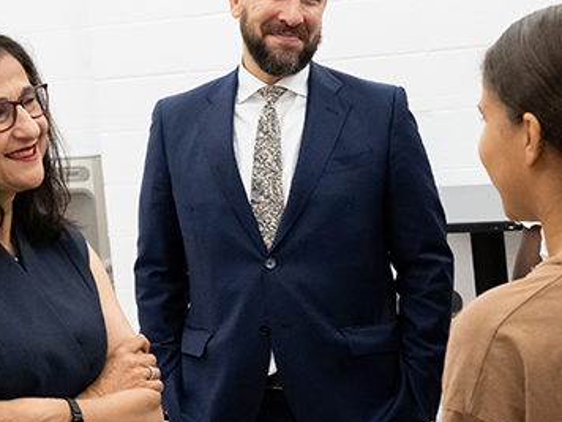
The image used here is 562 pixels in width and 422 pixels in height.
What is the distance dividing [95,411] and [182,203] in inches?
24.9

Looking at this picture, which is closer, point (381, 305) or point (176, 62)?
point (381, 305)

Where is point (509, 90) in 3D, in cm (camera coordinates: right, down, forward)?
(26, -14, 98)

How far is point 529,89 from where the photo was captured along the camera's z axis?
0.95 meters

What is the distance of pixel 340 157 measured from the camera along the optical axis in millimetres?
1972

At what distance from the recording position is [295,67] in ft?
6.77

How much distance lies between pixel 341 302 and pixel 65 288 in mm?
606

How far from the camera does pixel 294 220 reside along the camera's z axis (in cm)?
194

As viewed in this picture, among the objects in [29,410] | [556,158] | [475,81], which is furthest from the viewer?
[475,81]

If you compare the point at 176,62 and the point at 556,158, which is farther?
the point at 176,62

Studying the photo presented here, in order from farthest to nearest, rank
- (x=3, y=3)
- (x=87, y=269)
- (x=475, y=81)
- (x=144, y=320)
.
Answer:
(x=3, y=3), (x=475, y=81), (x=144, y=320), (x=87, y=269)

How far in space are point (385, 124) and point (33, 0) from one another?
2764 millimetres

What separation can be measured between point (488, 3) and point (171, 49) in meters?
1.31

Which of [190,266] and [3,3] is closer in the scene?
[190,266]

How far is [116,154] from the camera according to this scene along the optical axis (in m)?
3.86

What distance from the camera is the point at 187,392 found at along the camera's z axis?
2.04 meters

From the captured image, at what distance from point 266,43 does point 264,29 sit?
1.3 inches

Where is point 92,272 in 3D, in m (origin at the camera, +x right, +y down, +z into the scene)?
(-0.38, 0.13, 1.81)

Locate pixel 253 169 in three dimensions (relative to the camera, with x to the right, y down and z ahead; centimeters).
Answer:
(-6, -9, 203)

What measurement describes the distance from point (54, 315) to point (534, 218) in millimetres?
899

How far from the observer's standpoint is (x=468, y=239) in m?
3.48

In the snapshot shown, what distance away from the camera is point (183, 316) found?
2.18m

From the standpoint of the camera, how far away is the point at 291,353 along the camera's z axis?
6.26 ft
